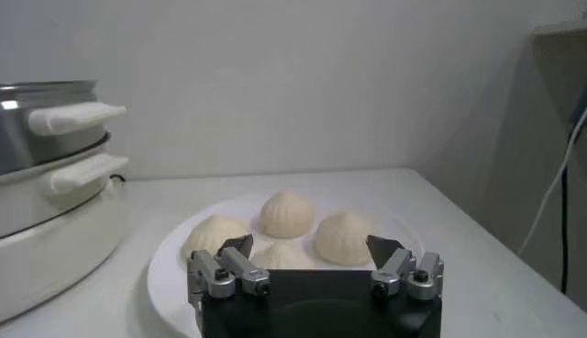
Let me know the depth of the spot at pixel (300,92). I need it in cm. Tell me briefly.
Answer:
Around 62.7 cm.
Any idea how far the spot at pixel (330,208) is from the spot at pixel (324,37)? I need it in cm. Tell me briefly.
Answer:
approx 33.9 cm
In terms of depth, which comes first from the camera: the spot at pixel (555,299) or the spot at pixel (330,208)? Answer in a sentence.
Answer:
The spot at pixel (555,299) is nearer.
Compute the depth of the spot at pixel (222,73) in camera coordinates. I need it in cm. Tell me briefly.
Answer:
Approximately 60.7 cm.
